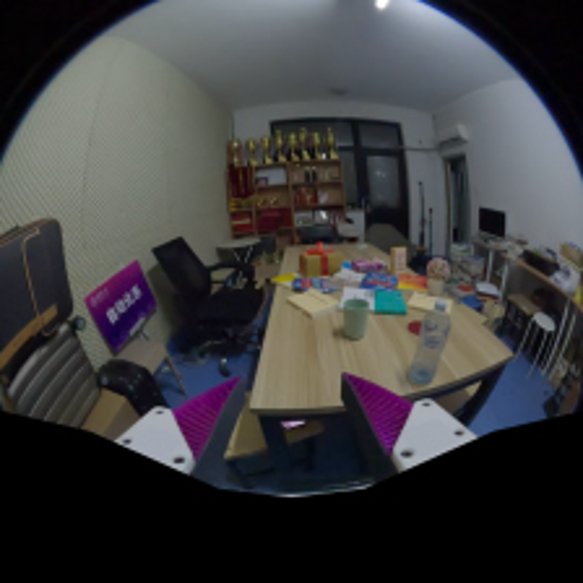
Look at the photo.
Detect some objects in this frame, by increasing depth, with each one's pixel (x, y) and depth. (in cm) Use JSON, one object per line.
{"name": "clear plastic water bottle", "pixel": [435, 324], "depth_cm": 41.4}
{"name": "light green cup", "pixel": [355, 311], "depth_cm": 64.6}
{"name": "purple sign board", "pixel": [118, 308], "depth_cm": 115.7}
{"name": "gift box with red ribbon", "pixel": [318, 261], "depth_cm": 120.3}
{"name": "black office chair", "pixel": [222, 321], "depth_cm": 152.7}
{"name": "black office chair", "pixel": [318, 232], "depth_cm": 264.1}

